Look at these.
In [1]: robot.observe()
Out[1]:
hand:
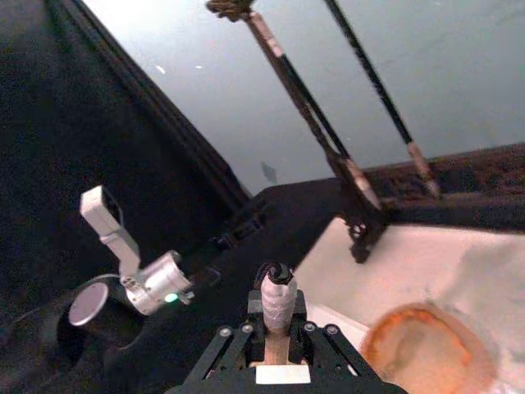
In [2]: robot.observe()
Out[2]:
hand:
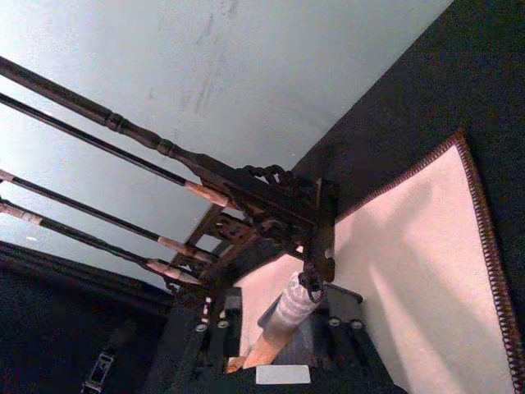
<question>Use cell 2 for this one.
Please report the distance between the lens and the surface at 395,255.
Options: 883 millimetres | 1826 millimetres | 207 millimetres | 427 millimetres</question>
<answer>207 millimetres</answer>
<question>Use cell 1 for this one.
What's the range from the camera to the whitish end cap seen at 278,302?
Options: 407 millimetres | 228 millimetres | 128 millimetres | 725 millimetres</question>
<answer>128 millimetres</answer>
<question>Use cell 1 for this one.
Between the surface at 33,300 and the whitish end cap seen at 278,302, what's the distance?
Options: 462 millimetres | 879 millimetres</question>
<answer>879 millimetres</answer>
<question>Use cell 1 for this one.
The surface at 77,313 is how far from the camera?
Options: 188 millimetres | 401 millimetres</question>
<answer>401 millimetres</answer>
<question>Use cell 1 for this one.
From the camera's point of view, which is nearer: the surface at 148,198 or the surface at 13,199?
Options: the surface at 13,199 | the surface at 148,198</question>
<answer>the surface at 13,199</answer>
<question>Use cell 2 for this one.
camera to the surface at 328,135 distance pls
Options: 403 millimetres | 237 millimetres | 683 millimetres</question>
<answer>403 millimetres</answer>
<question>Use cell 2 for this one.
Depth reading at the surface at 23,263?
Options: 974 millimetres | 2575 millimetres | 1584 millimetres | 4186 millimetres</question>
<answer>974 millimetres</answer>
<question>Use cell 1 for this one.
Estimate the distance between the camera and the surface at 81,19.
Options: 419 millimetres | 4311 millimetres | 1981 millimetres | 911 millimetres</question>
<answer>911 millimetres</answer>
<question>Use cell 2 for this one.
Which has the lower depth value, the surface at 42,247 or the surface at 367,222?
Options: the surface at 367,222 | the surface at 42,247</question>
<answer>the surface at 367,222</answer>
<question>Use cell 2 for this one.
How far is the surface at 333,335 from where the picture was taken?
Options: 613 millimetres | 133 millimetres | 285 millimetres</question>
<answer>133 millimetres</answer>
